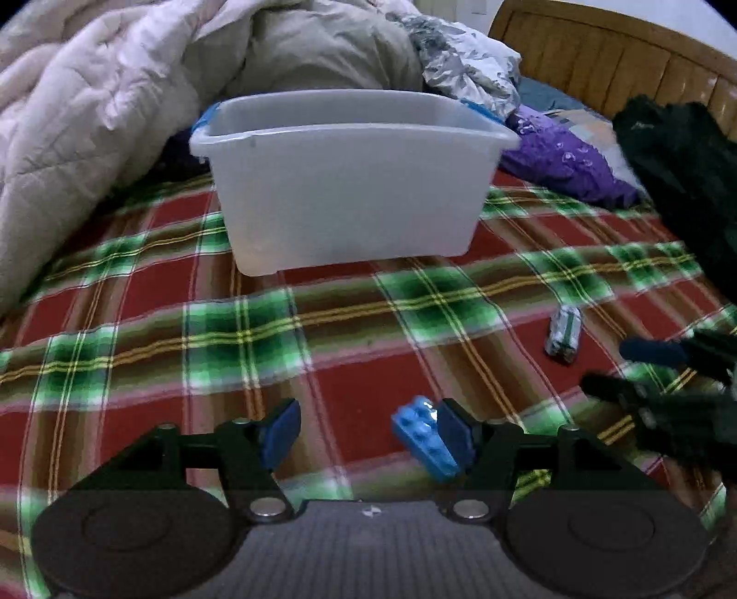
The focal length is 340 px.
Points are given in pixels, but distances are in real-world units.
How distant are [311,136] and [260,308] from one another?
140mm

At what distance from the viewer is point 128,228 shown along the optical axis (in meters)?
0.364

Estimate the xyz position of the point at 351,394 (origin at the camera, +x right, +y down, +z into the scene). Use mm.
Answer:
(-11, 43, 221)

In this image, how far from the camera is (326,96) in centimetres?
31.9

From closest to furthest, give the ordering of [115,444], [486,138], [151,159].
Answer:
1. [115,444]
2. [486,138]
3. [151,159]

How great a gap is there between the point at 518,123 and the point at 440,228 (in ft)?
1.283

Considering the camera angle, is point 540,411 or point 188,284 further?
point 188,284

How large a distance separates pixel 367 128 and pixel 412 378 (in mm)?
175

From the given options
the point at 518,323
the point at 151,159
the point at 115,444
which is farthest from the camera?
the point at 151,159

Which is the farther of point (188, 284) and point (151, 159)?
point (151, 159)

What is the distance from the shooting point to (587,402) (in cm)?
21.7

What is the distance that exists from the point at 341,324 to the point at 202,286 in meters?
0.136

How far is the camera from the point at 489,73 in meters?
0.470

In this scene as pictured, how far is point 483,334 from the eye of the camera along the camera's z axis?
261mm

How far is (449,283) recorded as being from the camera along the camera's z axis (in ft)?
0.989

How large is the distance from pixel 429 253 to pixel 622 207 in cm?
45.7

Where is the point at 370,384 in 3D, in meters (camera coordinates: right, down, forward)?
(0.001, 0.038, 0.227)

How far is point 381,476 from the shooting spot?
0.606 feet

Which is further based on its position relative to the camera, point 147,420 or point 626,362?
point 626,362

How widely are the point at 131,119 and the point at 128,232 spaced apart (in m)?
0.154

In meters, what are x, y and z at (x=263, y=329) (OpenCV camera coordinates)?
(-0.080, 0.001, 0.256)

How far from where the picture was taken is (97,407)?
0.649 feet

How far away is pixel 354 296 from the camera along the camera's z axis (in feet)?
0.930
